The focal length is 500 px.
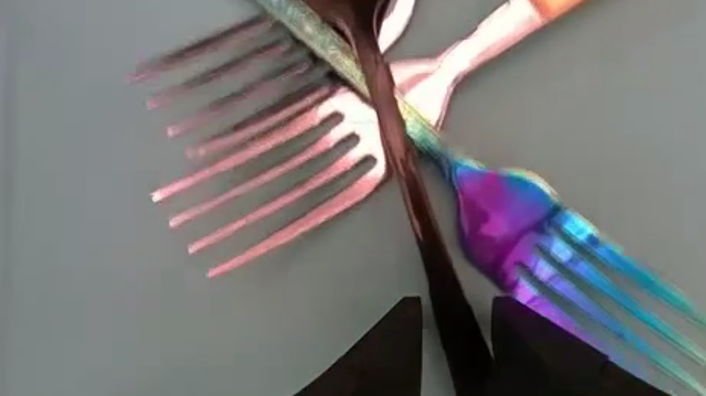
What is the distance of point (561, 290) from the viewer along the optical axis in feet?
0.35

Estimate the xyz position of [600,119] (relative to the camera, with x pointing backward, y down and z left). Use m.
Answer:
(-0.112, -0.019, -0.059)

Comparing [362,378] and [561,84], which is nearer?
[362,378]

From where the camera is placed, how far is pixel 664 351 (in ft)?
0.34

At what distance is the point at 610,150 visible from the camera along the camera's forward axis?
0.11 metres

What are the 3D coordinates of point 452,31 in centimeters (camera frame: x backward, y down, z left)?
(-11.7, -3.9, -2.4)

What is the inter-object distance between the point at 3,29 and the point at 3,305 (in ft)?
0.21

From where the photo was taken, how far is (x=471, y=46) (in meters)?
0.12

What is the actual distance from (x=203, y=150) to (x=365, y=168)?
0.121ft

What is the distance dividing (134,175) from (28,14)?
0.04 metres

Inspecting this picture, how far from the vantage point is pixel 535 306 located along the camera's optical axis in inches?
4.16

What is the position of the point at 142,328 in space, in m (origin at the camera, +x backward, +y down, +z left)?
(-0.113, 0.029, 0.046)

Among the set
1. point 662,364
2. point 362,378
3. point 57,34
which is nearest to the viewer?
point 362,378

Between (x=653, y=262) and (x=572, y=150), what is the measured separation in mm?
32

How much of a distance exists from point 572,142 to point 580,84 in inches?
0.56

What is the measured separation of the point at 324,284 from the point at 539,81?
2.72 inches

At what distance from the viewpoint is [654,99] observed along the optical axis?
112mm

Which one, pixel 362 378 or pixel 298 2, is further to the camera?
pixel 298 2

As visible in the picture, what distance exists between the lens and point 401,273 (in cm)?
11.1

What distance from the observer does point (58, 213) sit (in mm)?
118

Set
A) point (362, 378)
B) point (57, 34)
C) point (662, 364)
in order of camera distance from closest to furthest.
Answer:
point (362, 378)
point (662, 364)
point (57, 34)

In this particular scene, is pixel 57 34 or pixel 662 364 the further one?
pixel 57 34

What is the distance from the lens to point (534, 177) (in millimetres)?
111
